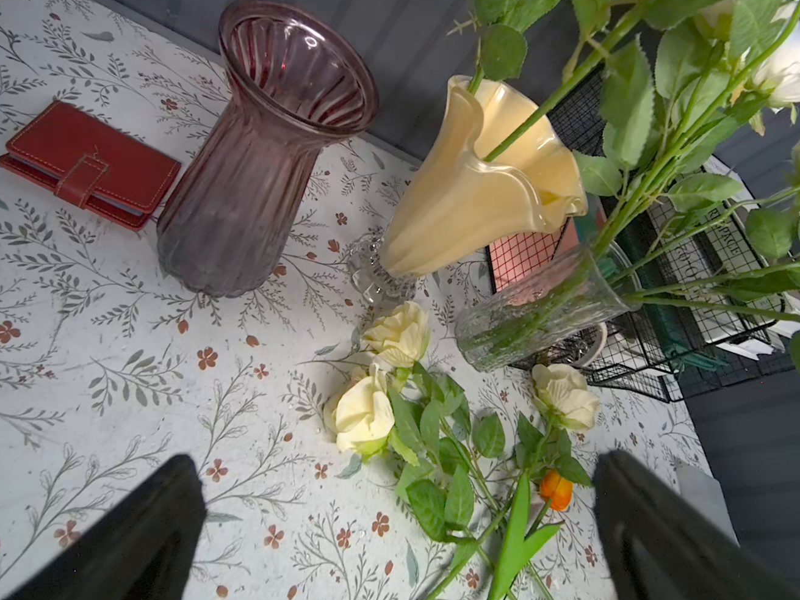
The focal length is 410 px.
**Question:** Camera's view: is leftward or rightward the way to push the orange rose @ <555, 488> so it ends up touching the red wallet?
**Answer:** Leftward.

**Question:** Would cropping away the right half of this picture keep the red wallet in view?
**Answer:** Yes.

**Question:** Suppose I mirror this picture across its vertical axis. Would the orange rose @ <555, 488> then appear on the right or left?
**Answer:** Left.

